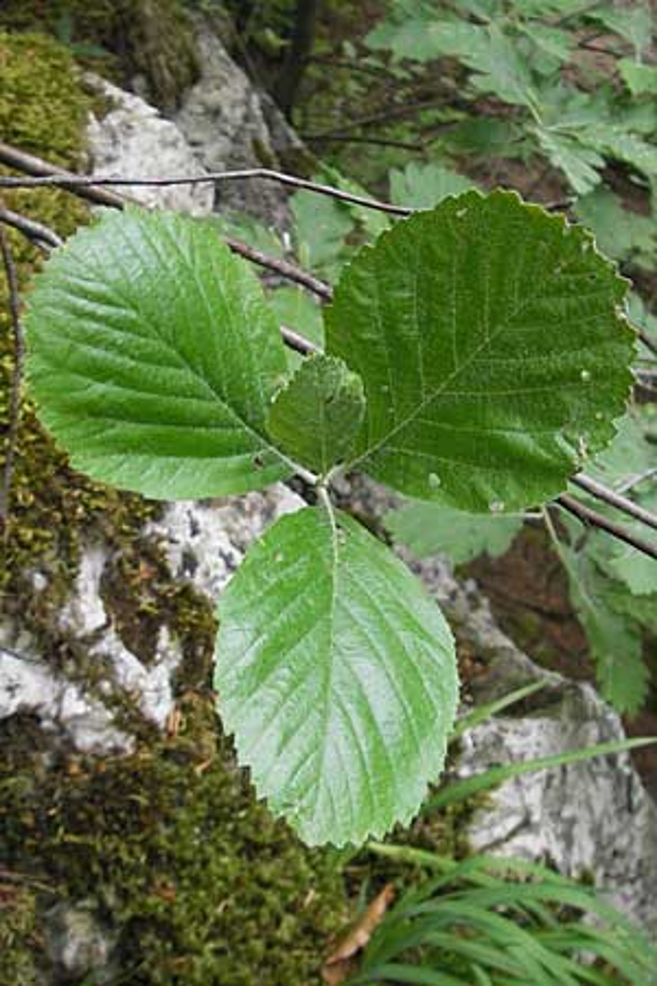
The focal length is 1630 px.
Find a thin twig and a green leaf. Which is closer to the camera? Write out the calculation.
Thin twig: at (362, 141), depth ≈ 97.3 cm
Green leaf: at (333, 680), depth ≈ 44.5 cm
Compare the depths: 44.5 < 97.3
Closer: green leaf
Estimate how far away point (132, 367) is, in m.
0.45
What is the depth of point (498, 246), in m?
0.44
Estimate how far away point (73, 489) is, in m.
0.61
